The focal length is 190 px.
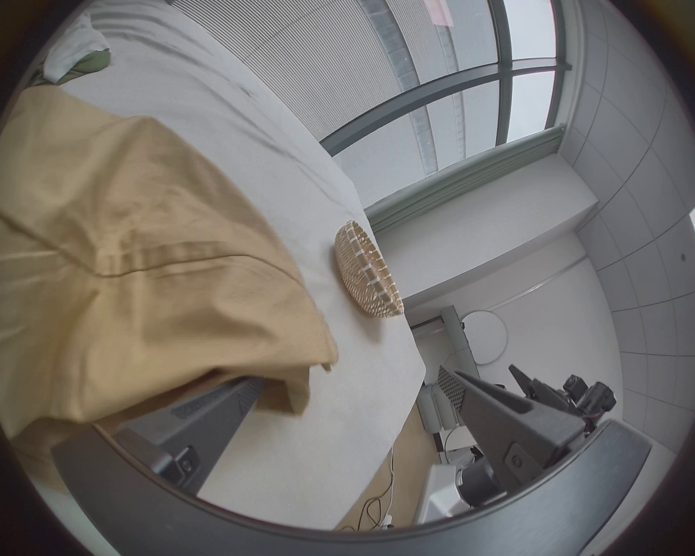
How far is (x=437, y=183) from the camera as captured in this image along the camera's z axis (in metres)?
1.49

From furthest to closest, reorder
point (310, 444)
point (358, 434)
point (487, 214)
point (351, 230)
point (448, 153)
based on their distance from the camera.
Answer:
point (487, 214) → point (448, 153) → point (351, 230) → point (358, 434) → point (310, 444)

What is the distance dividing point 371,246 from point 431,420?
7.585 ft

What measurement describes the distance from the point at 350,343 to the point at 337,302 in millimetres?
84

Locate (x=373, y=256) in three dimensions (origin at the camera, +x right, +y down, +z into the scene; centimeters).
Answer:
(8.7, -7.1, 60.5)

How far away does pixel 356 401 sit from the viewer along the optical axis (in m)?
0.28

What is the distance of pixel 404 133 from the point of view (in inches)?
44.06

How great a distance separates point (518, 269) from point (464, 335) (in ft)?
3.73

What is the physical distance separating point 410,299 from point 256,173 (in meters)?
1.83

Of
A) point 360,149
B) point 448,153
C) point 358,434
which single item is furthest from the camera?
point 448,153

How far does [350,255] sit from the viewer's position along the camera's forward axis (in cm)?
37.4

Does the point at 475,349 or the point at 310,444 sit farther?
the point at 475,349

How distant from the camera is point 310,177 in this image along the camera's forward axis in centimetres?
55.3

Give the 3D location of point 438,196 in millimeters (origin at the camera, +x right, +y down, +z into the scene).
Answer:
(900, -804, 1634)

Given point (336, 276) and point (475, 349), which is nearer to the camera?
point (336, 276)

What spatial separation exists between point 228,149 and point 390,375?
595 millimetres

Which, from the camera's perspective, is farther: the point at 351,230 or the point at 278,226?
the point at 351,230

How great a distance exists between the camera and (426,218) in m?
1.80

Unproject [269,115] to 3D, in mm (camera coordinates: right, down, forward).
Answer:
(-252, -536, 469)

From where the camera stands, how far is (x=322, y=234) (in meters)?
0.45

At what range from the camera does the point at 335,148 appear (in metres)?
1.11

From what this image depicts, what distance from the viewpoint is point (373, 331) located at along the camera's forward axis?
1.499ft

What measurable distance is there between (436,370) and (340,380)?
93.13 inches
